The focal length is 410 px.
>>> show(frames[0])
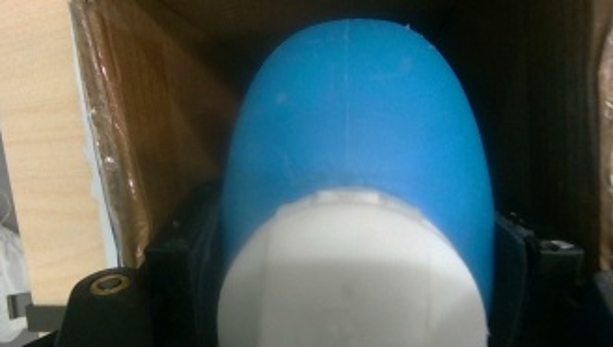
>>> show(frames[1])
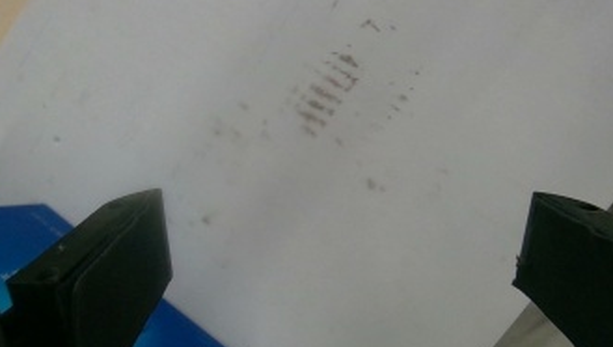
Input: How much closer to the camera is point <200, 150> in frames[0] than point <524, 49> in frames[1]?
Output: 219mm
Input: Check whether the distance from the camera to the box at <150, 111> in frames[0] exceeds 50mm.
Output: yes
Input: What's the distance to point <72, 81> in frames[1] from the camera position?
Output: 361mm
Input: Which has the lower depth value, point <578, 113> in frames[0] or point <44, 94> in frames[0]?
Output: point <578, 113> in frames[0]
